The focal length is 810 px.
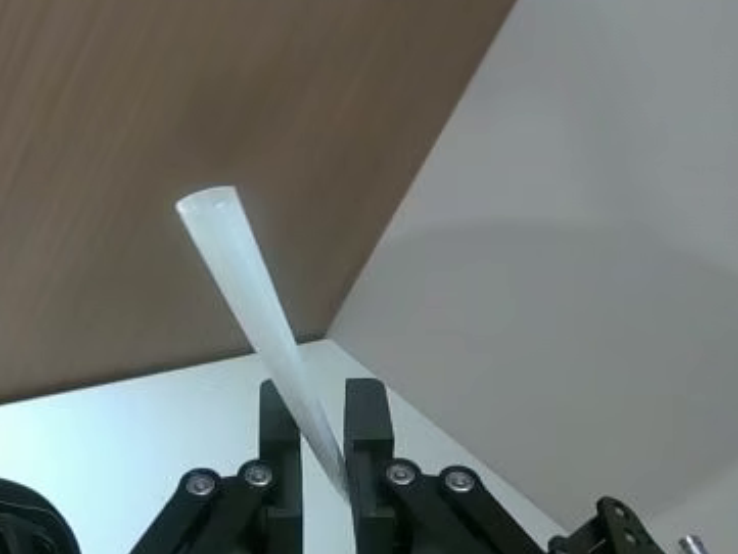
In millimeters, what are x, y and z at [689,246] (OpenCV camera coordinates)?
(250, -25, 654)

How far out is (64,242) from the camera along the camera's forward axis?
42.7 centimetres

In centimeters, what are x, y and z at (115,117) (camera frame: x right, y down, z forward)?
(-13.1, -8.3, 40.3)

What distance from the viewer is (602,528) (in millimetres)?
261

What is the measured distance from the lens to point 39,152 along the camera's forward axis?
1.231 ft

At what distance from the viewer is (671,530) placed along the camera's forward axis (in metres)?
0.681

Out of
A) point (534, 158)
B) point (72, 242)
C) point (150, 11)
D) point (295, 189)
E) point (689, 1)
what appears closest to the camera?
point (150, 11)

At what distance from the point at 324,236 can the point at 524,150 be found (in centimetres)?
18.9

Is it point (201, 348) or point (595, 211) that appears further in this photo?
point (595, 211)

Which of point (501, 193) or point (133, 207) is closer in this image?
point (133, 207)

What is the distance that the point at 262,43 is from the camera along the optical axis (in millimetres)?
463

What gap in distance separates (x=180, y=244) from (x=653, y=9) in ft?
1.375

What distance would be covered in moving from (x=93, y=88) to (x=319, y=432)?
0.274 metres

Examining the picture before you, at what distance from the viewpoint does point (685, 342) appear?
662 mm

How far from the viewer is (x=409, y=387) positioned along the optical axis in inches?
30.36

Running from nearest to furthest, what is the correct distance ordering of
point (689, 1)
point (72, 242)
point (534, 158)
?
point (72, 242) → point (689, 1) → point (534, 158)

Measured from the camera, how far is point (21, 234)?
398 mm

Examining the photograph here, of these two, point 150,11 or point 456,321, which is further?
point 456,321

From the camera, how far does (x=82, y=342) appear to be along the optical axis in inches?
19.53

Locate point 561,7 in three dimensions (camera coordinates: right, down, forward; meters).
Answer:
(0.161, -0.227, 0.680)

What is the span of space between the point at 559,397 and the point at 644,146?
221mm

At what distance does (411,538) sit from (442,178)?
23.54 inches

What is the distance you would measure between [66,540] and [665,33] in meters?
0.585
